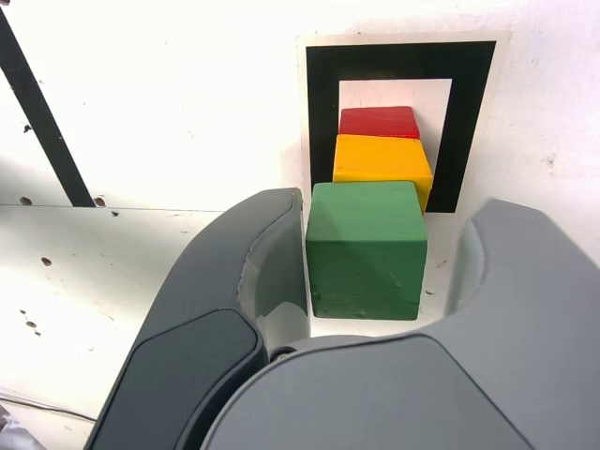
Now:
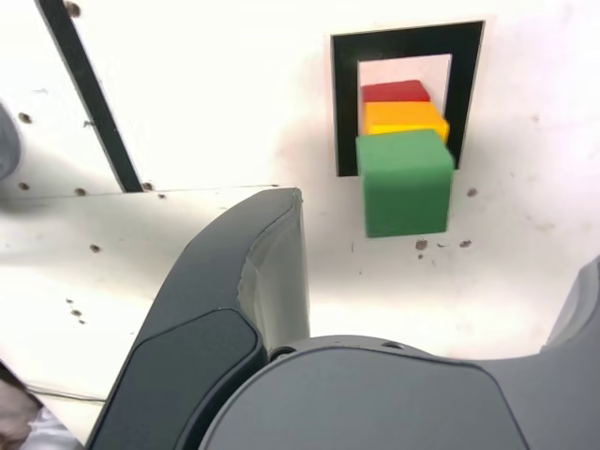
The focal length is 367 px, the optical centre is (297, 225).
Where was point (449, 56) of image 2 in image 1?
[449, 81]
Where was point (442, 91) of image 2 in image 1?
[439, 120]
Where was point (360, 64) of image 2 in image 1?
[340, 83]
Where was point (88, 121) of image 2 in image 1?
[29, 125]
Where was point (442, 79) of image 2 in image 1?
[439, 107]
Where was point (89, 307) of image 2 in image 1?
[44, 319]
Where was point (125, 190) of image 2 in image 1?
[74, 204]
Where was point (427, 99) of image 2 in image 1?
[415, 136]
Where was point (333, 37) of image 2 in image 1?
[308, 48]
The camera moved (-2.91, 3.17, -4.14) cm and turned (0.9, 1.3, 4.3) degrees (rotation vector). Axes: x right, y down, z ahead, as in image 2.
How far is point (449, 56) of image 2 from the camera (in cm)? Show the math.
Match in image 1: (449, 81)
Lens distortion: small
Corrected for the turn = (449, 81) rotated by (-0.9, -1.3, -4.3) degrees = (428, 78)
Disparity in y = 78 − 56 = 22 px
Pixels from centre = 78 − 225 = -147 px
Depth = (focal length × move down − pixels from centre × move ahead) / disparity = (367 × 3.17 − (-147) × (-4.14)) / 22 = (1163.39 − 608.58) / 22 = 554.81 / 22 = 25.2 cm
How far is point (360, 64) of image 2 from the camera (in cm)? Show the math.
Match in image 1: (340, 83)
Lens distortion: small
Corrected for the turn = (340, 83) rotated by (-0.9, -1.3, -4.3) degrees = (321, 87)
Disparity in x = 321 − 360 = -39 px
Pixels from centre = 321 − 297 = 24 px
Depth = (focal length × move right − pixels from centre × move ahead) / disparity = (367 × (-2.91) − 24 × (-4.14)) / (-39) = (-1067.97 − (-99.36)) / (-39) = -968.61 / (-39) = 24.8 cm
